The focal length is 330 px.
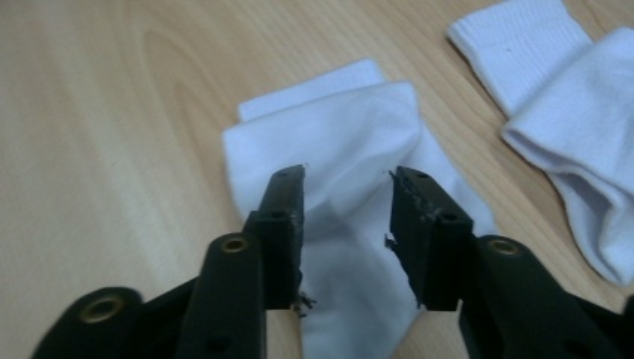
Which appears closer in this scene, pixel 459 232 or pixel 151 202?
pixel 459 232

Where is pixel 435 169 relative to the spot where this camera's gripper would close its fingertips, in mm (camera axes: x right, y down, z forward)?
(43, -11, 29)

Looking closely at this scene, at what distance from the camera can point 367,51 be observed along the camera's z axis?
173 mm

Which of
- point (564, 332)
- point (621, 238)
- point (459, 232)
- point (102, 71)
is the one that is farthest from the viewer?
point (102, 71)

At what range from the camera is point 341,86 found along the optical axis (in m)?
0.159

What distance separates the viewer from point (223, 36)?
17.3 cm

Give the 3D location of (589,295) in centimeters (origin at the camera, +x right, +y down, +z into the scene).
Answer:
(11.4, 4.8, 13.5)

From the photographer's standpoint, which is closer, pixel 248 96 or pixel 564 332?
pixel 564 332

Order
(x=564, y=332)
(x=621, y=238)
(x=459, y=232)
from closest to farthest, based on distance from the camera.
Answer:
(x=564, y=332)
(x=459, y=232)
(x=621, y=238)

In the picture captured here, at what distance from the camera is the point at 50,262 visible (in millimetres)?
131

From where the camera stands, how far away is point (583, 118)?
0.137 metres

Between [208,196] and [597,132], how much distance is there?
0.544 feet

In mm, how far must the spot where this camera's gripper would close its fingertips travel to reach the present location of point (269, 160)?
30

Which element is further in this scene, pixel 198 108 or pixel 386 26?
pixel 386 26

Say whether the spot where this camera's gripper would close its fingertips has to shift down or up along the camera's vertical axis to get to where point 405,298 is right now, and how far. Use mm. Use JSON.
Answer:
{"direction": "down", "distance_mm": 33}

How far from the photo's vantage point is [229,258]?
66 millimetres

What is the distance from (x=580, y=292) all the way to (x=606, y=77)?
0.095 metres

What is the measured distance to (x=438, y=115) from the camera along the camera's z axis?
0.161 m

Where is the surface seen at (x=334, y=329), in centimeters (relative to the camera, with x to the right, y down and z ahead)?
(0.6, 4.9, 10.6)

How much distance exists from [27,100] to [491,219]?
0.223 m

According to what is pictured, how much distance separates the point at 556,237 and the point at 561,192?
20 millimetres

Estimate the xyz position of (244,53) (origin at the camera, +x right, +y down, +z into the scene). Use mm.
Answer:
(-38, -66, 170)

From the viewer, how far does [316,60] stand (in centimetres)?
16.9

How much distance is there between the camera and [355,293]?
0.110m

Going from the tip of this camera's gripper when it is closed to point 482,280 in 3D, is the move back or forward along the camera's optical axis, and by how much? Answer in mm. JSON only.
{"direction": "back", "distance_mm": 50}

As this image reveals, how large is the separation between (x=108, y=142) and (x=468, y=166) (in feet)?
0.553
